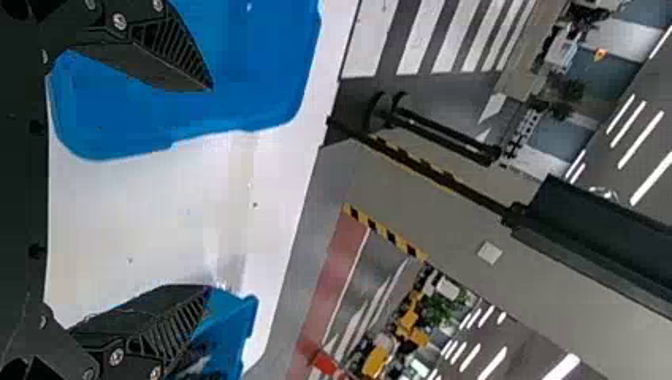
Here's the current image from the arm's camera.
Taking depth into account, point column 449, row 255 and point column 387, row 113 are 1.14 meters apart.
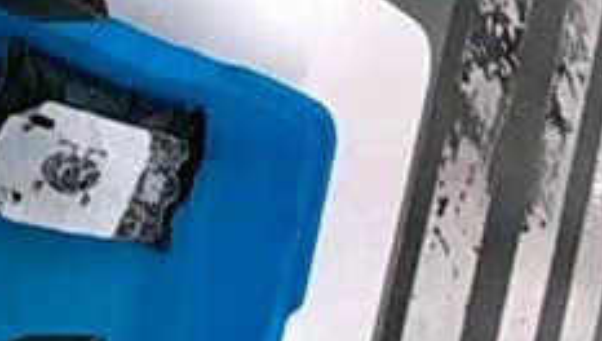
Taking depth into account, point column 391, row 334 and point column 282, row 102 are 1.67 meters apart.
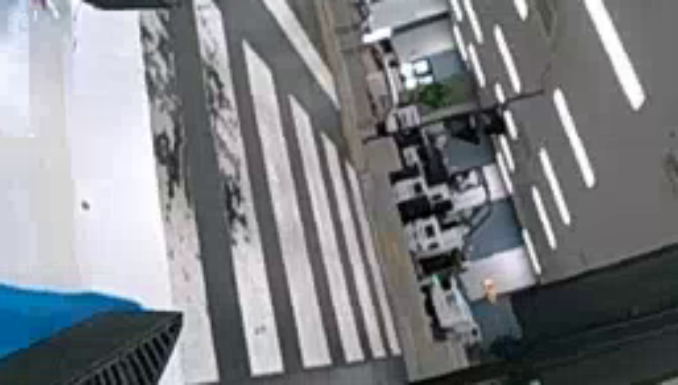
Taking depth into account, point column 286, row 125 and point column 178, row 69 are 1.69 meters apart.
